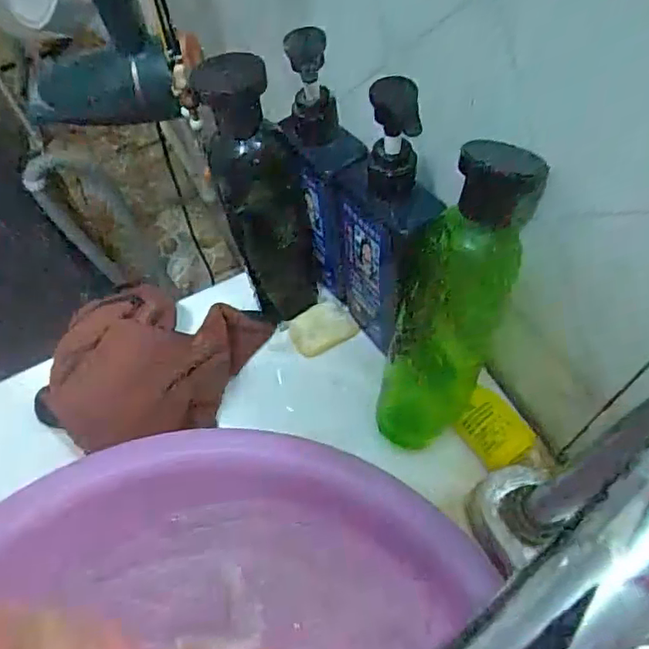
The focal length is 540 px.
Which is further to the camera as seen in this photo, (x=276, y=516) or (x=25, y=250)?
(x=25, y=250)

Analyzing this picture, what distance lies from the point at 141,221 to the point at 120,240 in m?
0.048

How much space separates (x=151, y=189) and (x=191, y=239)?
4.67 inches

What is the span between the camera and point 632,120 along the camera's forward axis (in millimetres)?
583

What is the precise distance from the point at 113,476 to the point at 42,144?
2.046ft

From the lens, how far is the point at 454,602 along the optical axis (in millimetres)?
319

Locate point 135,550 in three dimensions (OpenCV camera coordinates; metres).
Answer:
(-0.110, 0.131, 0.315)

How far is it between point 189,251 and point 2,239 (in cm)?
28.9

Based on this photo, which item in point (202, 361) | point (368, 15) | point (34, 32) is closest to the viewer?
point (202, 361)

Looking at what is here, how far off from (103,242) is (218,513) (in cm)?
70.7

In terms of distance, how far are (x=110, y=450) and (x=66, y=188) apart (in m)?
0.653

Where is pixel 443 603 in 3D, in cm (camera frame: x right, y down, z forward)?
(7.0, 16.5, 32.0)

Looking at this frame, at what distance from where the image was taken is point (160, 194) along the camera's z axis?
872 mm

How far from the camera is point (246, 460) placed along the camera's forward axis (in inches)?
12.94

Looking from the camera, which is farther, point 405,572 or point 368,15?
point 368,15

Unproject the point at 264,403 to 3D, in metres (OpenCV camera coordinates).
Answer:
(-0.043, 0.057, 0.393)

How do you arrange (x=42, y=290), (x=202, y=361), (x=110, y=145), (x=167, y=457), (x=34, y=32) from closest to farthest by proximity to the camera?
(x=167, y=457)
(x=202, y=361)
(x=34, y=32)
(x=110, y=145)
(x=42, y=290)

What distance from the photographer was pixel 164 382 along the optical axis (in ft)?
1.225

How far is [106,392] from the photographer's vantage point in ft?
1.203

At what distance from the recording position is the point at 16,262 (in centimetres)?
84.5

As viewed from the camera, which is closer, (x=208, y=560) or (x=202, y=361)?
(x=208, y=560)

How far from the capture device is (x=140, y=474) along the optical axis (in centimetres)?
31.3

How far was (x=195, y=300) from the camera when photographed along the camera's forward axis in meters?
0.442
